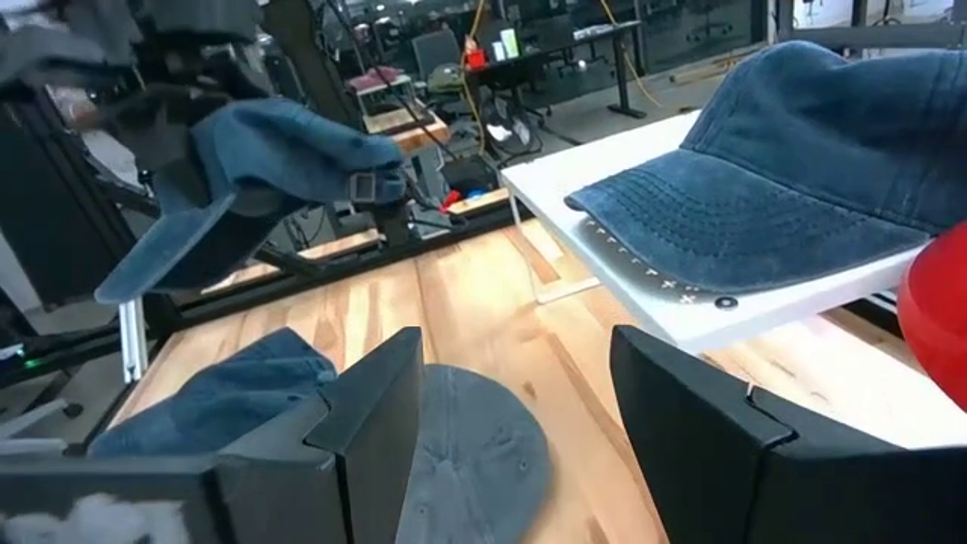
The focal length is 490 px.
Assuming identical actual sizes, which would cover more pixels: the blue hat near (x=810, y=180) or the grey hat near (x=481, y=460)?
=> the blue hat
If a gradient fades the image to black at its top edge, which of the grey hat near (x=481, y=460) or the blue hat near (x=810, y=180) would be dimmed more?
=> the blue hat
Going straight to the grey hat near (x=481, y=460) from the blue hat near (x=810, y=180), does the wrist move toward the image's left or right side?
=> left
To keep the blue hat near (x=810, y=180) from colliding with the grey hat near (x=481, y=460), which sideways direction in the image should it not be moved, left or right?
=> left
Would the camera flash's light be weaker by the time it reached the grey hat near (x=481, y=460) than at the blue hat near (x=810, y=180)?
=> yes
